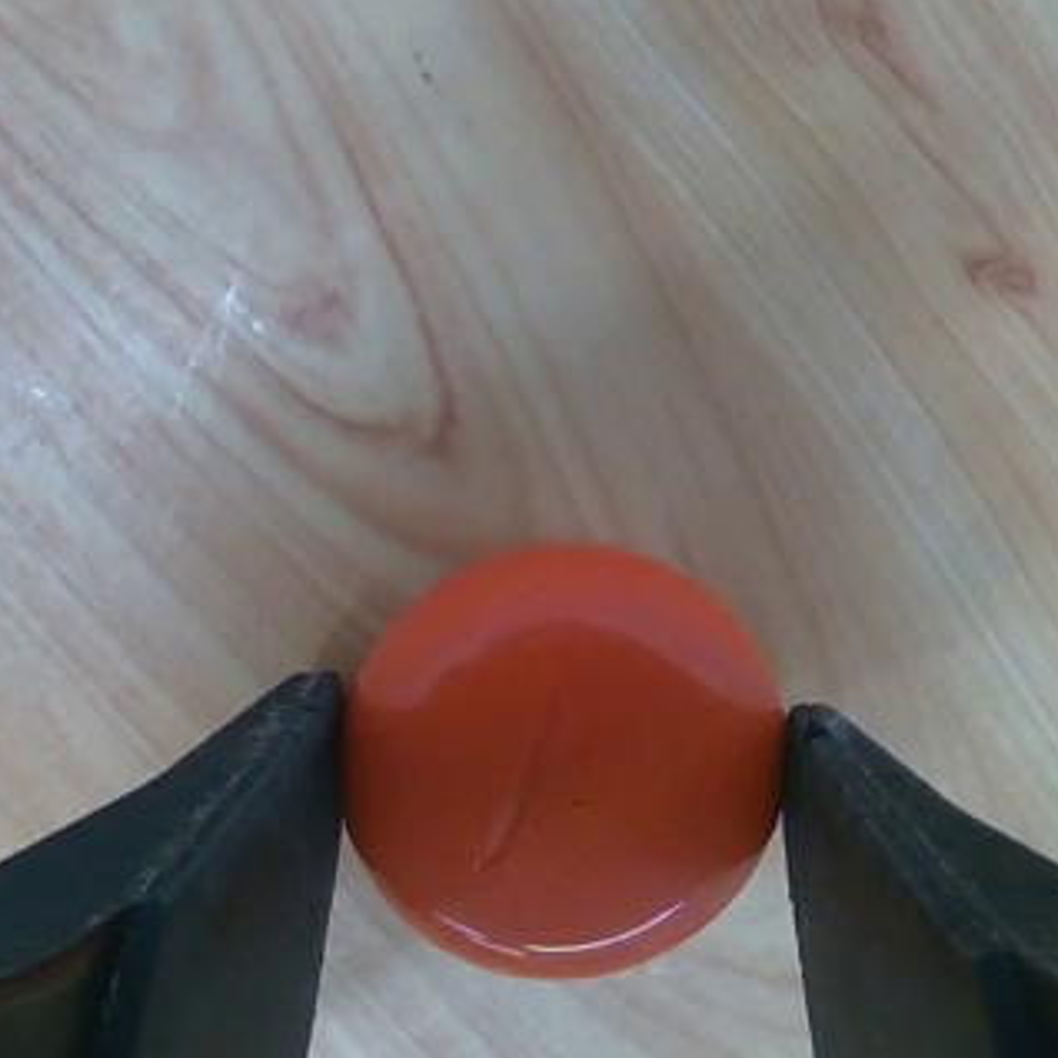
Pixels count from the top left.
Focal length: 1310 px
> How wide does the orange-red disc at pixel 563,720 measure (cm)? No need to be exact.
From the image, the width of the orange-red disc at pixel 563,720 is estimated at 5 centimetres.
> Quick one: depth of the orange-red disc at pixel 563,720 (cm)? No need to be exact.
The orange-red disc at pixel 563,720 is at a depth of 14 centimetres.
